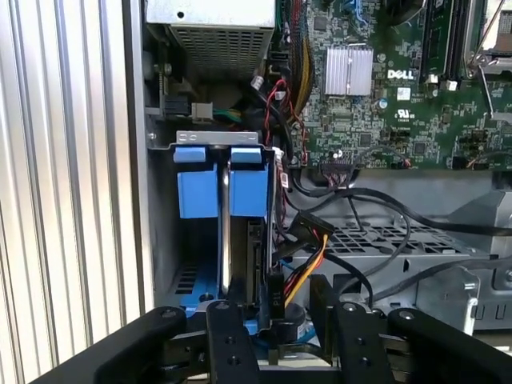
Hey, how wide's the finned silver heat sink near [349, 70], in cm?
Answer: My estimate is 4.4 cm.
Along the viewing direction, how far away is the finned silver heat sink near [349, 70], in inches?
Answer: 11.7 in, roughly.
